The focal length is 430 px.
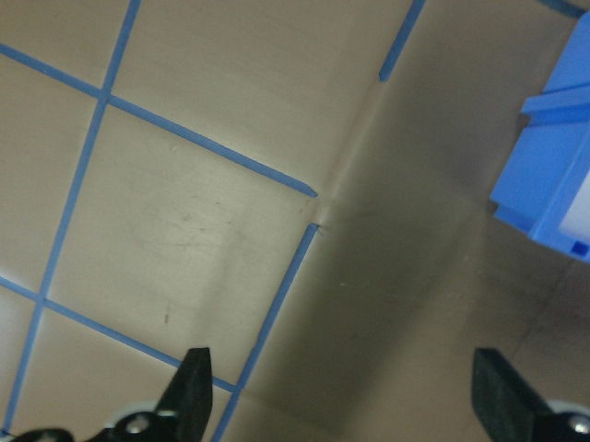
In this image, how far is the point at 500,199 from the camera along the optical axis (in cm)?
37.2

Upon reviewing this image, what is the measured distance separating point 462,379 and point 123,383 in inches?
14.55

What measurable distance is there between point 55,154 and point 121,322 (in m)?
0.19

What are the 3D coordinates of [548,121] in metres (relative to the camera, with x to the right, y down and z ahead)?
(0.203, -0.082, 0.346)

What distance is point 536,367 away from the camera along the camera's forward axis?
425 millimetres

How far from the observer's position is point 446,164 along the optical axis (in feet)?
1.30

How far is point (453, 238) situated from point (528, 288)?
0.289ft

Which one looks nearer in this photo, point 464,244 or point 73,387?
point 464,244

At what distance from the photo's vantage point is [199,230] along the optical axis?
0.44m

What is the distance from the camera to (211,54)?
40.2 centimetres

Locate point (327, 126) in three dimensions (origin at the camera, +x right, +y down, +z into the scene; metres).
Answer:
(0.027, -0.090, 0.403)

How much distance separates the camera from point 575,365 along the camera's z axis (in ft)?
1.38

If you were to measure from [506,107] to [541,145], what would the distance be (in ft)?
0.20

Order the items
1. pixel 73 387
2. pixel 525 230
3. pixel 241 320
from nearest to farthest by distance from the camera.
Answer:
pixel 525 230 < pixel 241 320 < pixel 73 387

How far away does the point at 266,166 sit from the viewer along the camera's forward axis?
41.6 cm

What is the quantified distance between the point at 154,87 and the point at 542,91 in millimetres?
357

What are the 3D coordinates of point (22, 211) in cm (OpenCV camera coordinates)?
(-29.6, -1.1, 45.6)

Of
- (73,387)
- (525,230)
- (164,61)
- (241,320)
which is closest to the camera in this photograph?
(525,230)

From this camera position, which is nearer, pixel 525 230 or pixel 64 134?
pixel 525 230

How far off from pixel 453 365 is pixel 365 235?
0.16m

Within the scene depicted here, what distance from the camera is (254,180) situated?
16.56 inches

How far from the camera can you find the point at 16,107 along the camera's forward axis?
1.423 ft
